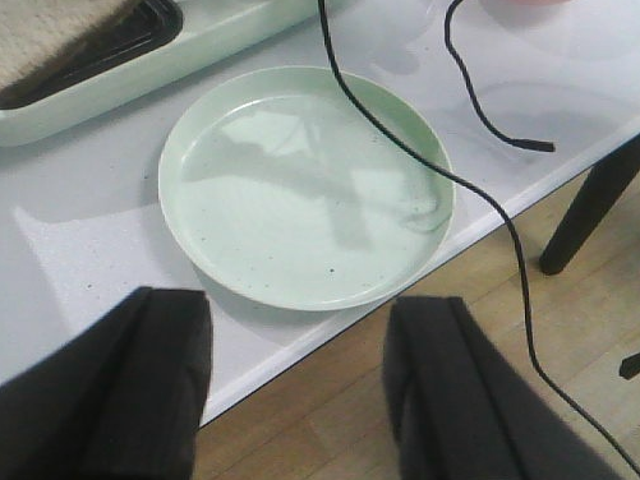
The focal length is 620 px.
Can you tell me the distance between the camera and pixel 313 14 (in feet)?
1.508

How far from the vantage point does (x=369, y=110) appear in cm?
44.0

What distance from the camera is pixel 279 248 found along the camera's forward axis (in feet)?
1.248

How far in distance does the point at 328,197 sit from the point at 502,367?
1.026 feet

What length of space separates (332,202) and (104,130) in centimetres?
16.3

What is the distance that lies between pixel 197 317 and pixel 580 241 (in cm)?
118.8

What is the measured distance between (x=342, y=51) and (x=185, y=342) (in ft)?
1.366

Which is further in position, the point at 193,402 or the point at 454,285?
the point at 454,285

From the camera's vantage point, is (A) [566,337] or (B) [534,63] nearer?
(B) [534,63]

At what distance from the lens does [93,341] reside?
0.093 metres

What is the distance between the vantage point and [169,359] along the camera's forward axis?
9.5 cm

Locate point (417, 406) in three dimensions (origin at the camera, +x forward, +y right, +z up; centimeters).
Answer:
(9.3, 1.4, -2.4)

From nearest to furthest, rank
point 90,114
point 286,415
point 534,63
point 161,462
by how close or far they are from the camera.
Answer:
point 161,462
point 90,114
point 534,63
point 286,415

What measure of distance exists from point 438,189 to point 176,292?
31.3 cm

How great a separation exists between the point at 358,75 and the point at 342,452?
0.819 meters

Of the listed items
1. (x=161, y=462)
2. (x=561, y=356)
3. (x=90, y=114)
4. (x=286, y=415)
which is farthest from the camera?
(x=561, y=356)

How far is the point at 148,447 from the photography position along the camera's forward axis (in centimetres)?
7.9

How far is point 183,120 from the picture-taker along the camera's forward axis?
15.73 inches

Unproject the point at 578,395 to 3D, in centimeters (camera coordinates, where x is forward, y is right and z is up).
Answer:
(119.5, 47.2, -28.2)

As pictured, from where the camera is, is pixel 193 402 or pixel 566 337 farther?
pixel 566 337

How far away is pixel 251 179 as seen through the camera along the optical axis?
1.326ft

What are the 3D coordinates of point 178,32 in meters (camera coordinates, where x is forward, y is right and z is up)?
(0.387, -0.090, 0.131)

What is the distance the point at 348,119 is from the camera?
0.437m
